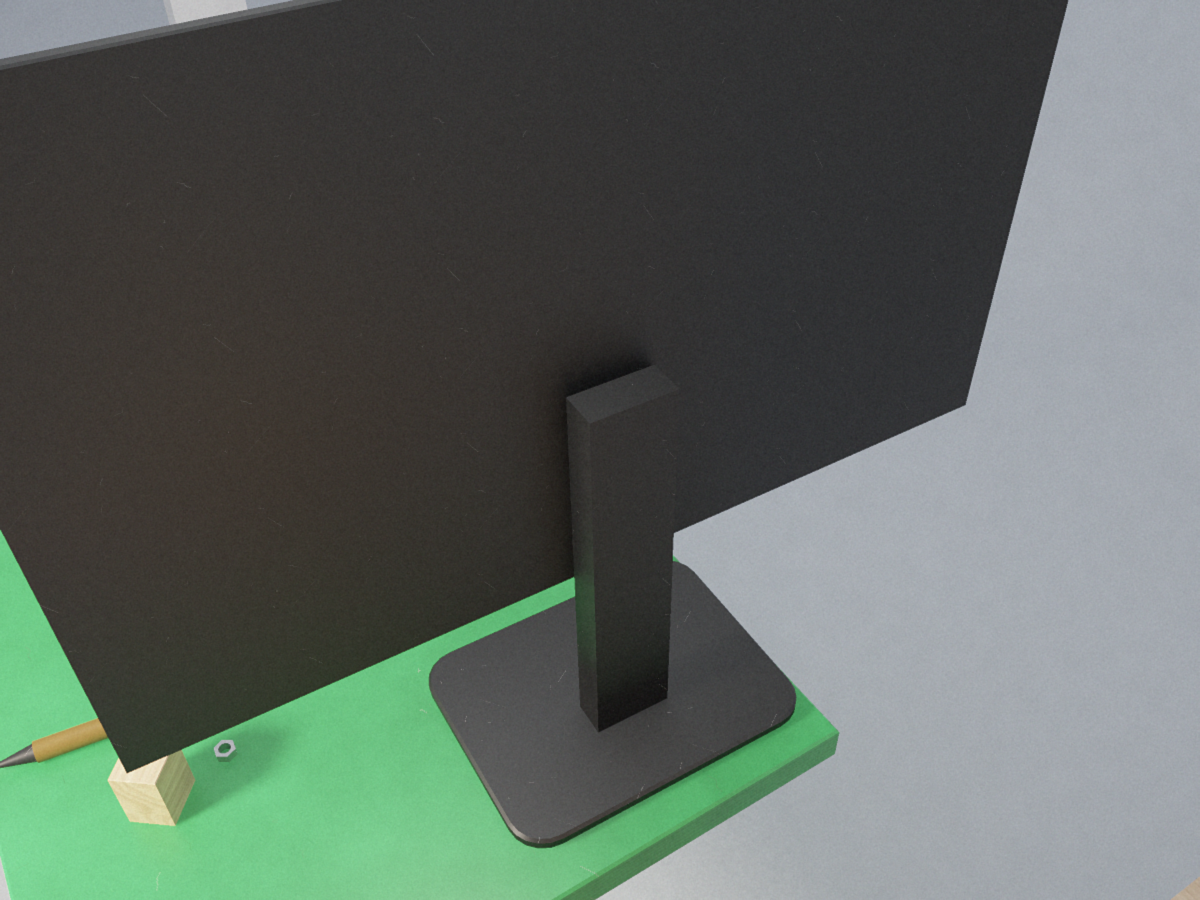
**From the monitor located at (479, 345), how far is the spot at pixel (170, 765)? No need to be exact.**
36 cm or so.

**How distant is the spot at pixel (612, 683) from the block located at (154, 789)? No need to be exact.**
roughly 29 cm

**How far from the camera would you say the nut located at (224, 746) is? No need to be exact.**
Maybe 76 cm.

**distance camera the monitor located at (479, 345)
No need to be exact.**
55 cm.

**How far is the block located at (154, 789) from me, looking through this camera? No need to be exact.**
The depth is 69 cm.

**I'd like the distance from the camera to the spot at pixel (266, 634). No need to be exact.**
It's roughly 58 cm from the lens.

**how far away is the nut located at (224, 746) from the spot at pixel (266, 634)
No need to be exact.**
Close to 22 cm.

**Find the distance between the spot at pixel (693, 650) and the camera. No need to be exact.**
Approximately 81 cm.

